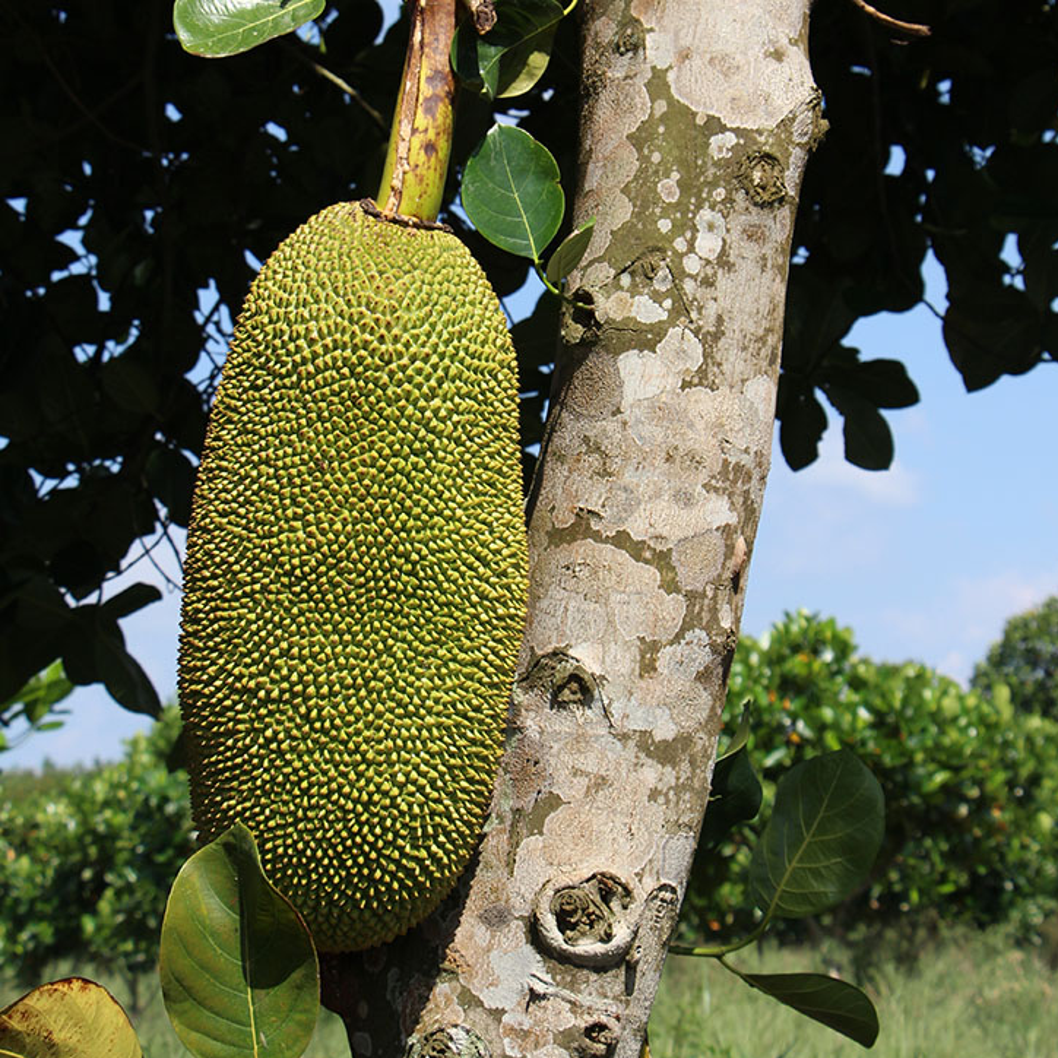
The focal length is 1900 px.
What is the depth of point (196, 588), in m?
1.085
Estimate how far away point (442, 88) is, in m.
1.136
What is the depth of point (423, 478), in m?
1.053
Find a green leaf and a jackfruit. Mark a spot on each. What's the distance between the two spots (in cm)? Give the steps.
Green leaf: pixel (237, 968), depth: about 103.8 cm
Jackfruit: pixel (354, 570), depth: about 104.3 cm
Offset in the image plane: about 22.6 cm
Depth offset = 104.3 - 103.8 = 0.5 cm
Straight-line distance = sqrt(offset in the image plane^2 + depth offset^2) = sqrt(22.6^2 + 0.5^2) = 22.6 cm
